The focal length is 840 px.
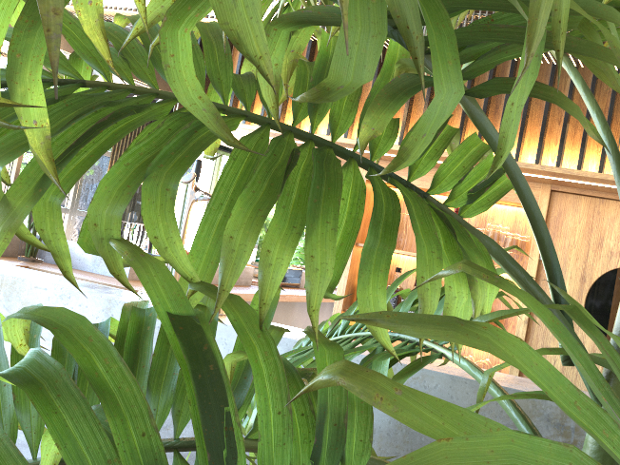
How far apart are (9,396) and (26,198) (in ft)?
1.30

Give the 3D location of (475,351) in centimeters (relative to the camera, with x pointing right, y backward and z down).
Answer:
(93, -469, 67)

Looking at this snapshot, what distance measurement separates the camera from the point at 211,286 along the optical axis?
986 mm

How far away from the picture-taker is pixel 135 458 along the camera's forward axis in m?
0.80

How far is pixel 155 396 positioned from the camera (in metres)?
1.24

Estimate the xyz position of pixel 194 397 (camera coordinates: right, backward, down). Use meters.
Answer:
(-0.11, -0.85, 0.16)

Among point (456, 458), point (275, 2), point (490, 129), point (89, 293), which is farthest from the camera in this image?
point (275, 2)

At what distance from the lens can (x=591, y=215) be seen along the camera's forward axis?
4269 millimetres

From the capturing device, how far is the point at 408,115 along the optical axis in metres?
4.22

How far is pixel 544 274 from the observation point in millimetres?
4353

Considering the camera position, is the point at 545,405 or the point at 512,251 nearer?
the point at 545,405

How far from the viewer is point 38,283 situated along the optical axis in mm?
3148

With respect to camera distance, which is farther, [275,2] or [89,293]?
[275,2]

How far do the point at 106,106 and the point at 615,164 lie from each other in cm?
79

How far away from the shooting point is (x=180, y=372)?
1.27 meters

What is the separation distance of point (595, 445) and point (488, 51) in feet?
2.18

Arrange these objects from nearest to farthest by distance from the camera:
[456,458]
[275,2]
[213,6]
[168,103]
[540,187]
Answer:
[456,458]
[213,6]
[168,103]
[275,2]
[540,187]

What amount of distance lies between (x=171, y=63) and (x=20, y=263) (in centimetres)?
484

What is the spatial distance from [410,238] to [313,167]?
3.85m

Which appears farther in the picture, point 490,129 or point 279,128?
point 279,128

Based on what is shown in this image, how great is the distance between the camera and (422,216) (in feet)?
3.46

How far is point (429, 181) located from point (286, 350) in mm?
2177

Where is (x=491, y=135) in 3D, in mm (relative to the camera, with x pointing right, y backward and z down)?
(223, -1024, -120)
